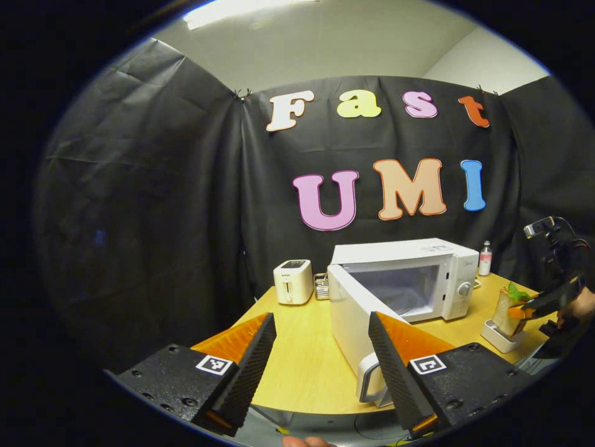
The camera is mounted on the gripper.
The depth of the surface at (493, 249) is six hundred fifty-three millimetres.
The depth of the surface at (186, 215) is six hundred fifty-six millimetres.
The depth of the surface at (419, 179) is seven hundred fifty-five millimetres.
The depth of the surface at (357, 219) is eight hundred forty-five millimetres.
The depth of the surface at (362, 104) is eight hundred thirty-seven millimetres.
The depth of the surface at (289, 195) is nine hundred sixteen millimetres.
